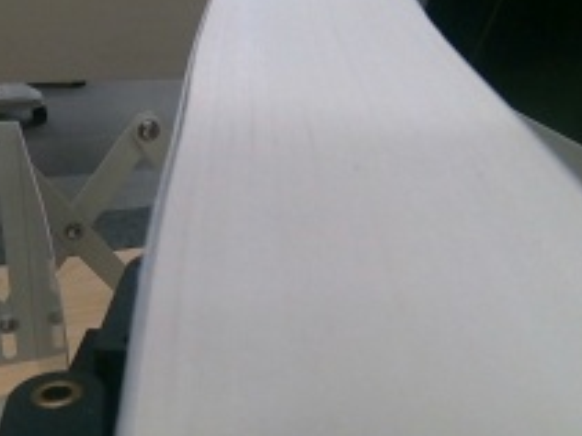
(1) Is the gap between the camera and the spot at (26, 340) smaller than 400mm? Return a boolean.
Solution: True
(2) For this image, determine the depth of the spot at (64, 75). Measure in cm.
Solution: 138.4cm.
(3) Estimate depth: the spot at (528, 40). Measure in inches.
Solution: 56.9in.
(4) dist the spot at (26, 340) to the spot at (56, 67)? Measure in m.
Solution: 1.228m.
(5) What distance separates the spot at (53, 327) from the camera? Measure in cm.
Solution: 27.8cm.
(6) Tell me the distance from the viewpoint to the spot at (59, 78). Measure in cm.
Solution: 138.3cm.
